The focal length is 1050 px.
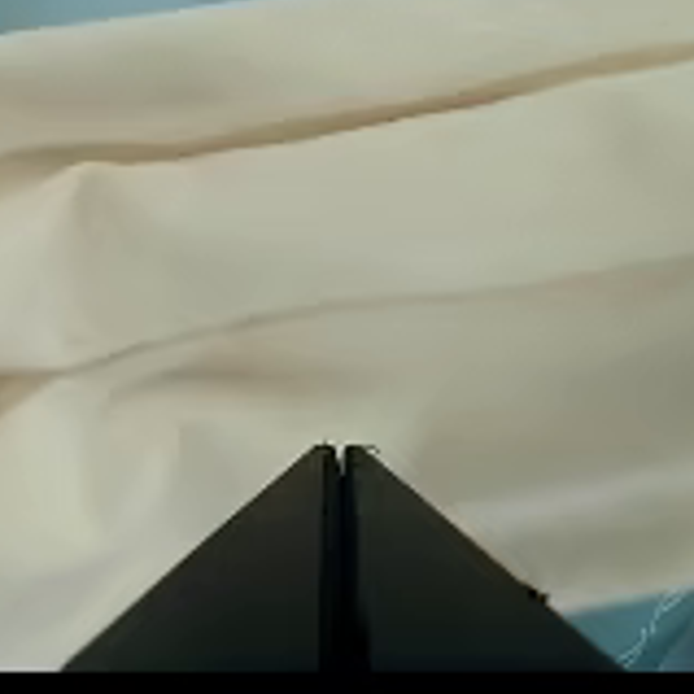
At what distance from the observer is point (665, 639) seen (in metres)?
0.43

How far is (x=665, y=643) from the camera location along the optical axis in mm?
427

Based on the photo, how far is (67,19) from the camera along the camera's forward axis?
0.26 m

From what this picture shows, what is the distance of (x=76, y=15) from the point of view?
0.847 feet

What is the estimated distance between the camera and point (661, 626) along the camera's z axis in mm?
423
